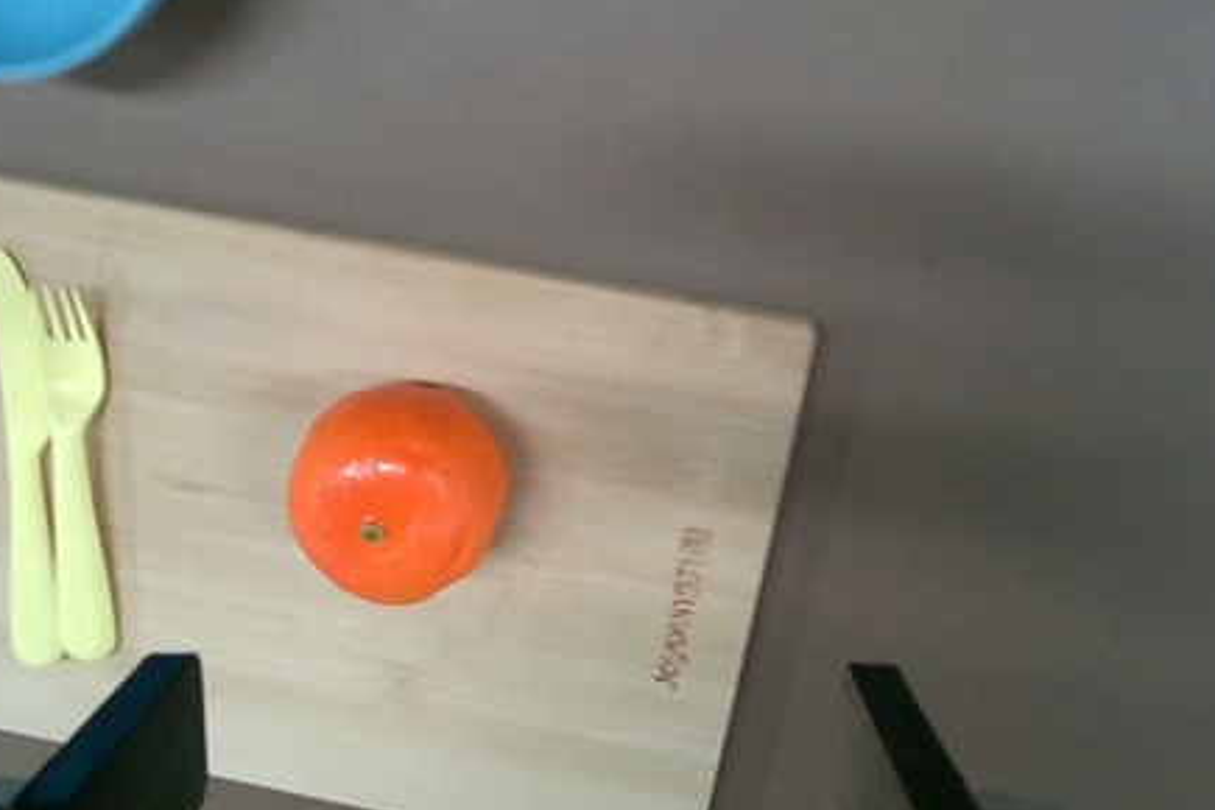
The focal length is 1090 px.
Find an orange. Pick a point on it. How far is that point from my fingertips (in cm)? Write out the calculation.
Where the fingertips would meet: pixel (524, 723), depth ≈ 16.4 cm
Orange: pixel (400, 476), depth ≈ 35.4 cm
Forward = object depth - fingertip depth = 35.4 - 16.4 = 19.0 cm
Right of the fingertips ≈ -5.2 cm
Down from the fingertips ≈ -0.9 cm
Total distance = √(forward² + right² + down²) = √(19.0² + (-5.2)² + (-0.9)²) = 19.7 cm
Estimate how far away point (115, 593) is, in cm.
43.7
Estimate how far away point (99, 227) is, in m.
0.399
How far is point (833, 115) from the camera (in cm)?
37.8
